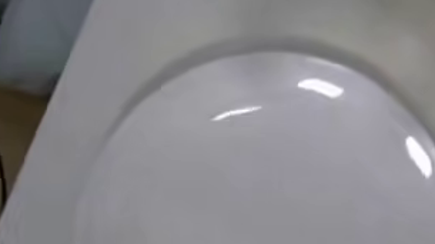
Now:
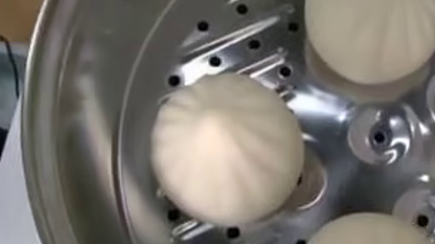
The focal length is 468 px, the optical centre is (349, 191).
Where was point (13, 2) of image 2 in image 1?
out of view
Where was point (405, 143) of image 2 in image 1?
out of view
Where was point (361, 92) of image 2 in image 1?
out of view
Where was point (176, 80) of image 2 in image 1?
out of view
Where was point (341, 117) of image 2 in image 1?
out of view
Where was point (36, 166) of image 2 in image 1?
out of view
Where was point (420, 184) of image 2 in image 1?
out of view
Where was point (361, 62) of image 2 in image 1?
out of view
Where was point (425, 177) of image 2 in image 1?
out of view
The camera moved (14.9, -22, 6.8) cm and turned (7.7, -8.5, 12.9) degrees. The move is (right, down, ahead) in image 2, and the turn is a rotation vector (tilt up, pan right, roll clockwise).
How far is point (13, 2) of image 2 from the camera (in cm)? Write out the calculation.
In image 1: out of view, so can't triangulate
Depth ~ 121.0 cm
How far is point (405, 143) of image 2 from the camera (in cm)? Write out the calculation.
In image 1: out of view, so can't triangulate
Depth ~ 26.4 cm
